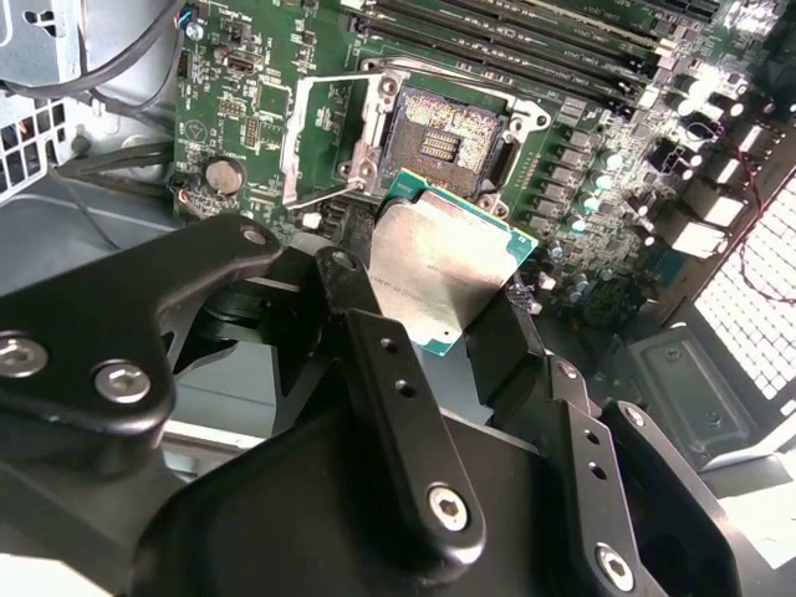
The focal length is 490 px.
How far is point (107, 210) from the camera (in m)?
0.294
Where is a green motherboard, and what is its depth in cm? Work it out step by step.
Pixel: (567, 115)
Edge pixels: (175, 162), (702, 162)
Span in the image = 702 − 175 = 527 px
True span ≈ 29.3 cm
Distance from the camera = focal length × true span ÷ span in the image = 490 × 29.3 ÷ 527 = 27.2 cm
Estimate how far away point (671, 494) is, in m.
0.095
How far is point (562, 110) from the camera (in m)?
0.259
